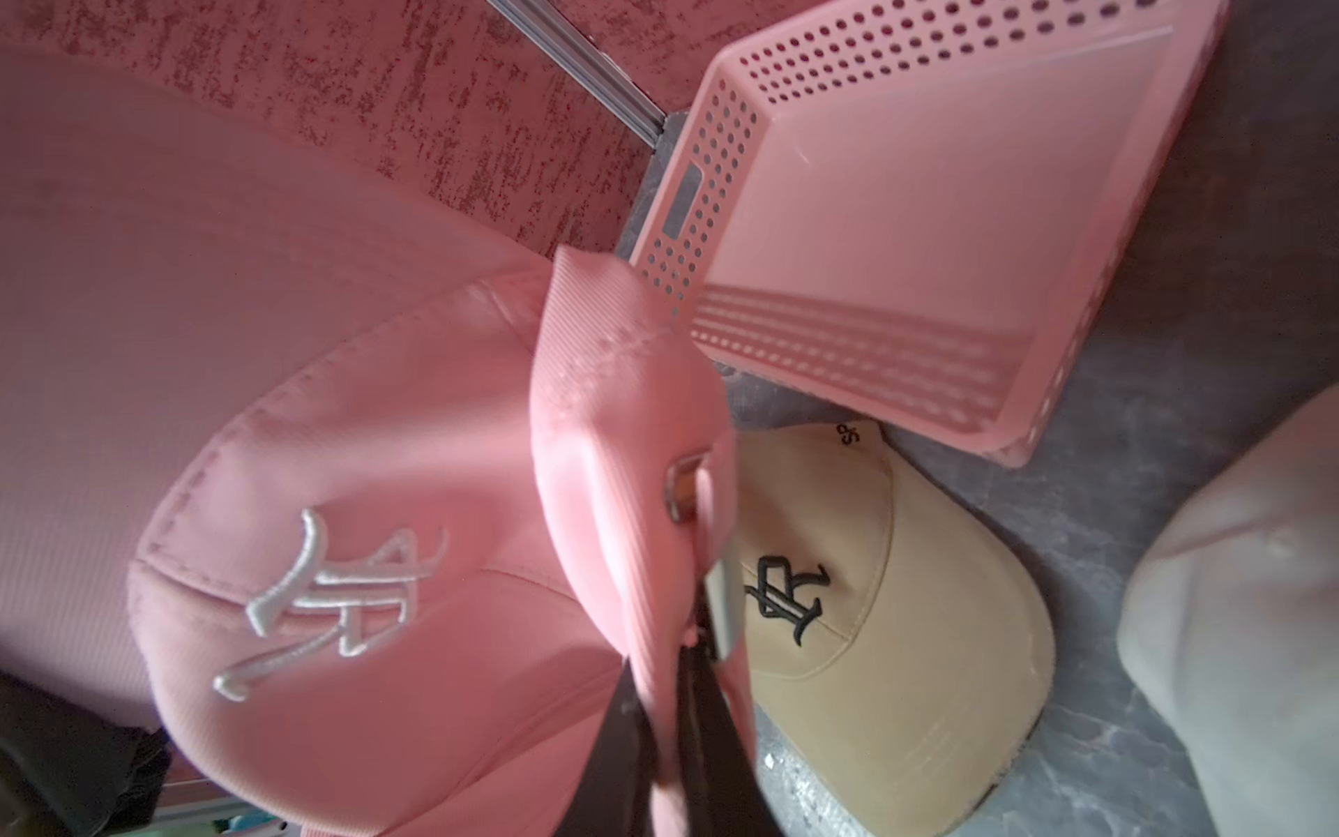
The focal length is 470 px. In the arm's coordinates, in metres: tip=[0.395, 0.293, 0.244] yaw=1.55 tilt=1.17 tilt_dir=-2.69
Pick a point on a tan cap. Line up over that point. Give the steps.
Tan cap: pixel (895, 623)
Where the gripper would land: (982, 680)
Error right in the picture ~ -0.034 m
Error up in the picture ~ 0.024 m
Picture right, in the arm's axes = (cos(yaw), sin(yaw)) = (cos(1.55), sin(1.55)) = (0.021, 1.000)
Picture up, in the arm's axes = (-sin(yaw), cos(yaw)) = (-1.000, 0.021)
Move = error right * picture right + error up * picture up = -0.034 * (0.021, 1.000) + 0.024 * (-1.000, 0.021) = (-0.025, -0.033) m
Goal = tip + move = (0.395, 0.293) + (-0.025, -0.033) = (0.370, 0.260) m
Length of the move = sqrt((-0.025)**2 + (-0.033)**2) = 0.041 m
Lined up to begin with (within 0.02 m)? 0.041 >= 0.02, so no
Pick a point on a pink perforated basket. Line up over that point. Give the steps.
Pink perforated basket: pixel (918, 155)
Where the gripper would land: (982, 680)
Error right in the picture ~ 0.044 m (measured in the arm's xy plane; from this camera angle, the point appears left of the landing spot)
Error up in the picture ~ 0.311 m
Picture right, in the arm's axes = (cos(yaw), sin(yaw)) = (cos(1.55), sin(1.55)) = (0.021, 1.000)
Picture up, in the arm's axes = (-sin(yaw), cos(yaw)) = (-1.000, 0.021)
Move = error right * picture right + error up * picture up = 0.044 * (0.021, 1.000) + 0.311 * (-1.000, 0.021) = (-0.310, 0.051) m
Goal = tip + move = (0.395, 0.293) + (-0.310, 0.051) = (0.085, 0.344) m
Length of the move = sqrt((-0.310)**2 + 0.051**2) = 0.314 m
Lined up to begin with (within 0.02 m)? 0.314 >= 0.02, so no
